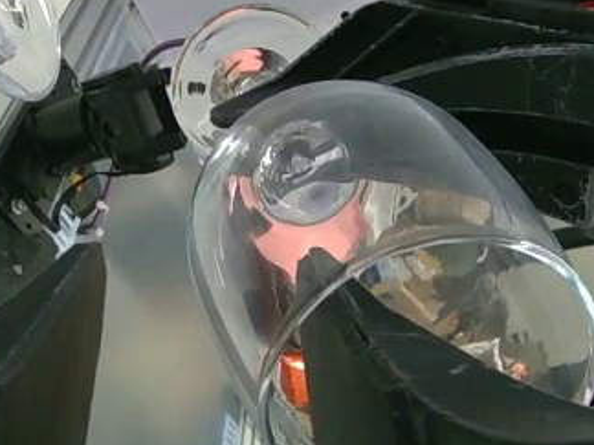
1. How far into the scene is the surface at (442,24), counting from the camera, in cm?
24.0 cm
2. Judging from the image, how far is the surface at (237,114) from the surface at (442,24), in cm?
7.3 cm
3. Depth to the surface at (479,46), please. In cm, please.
23.3 cm
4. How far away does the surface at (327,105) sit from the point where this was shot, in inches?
5.9 in
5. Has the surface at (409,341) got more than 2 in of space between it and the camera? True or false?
true
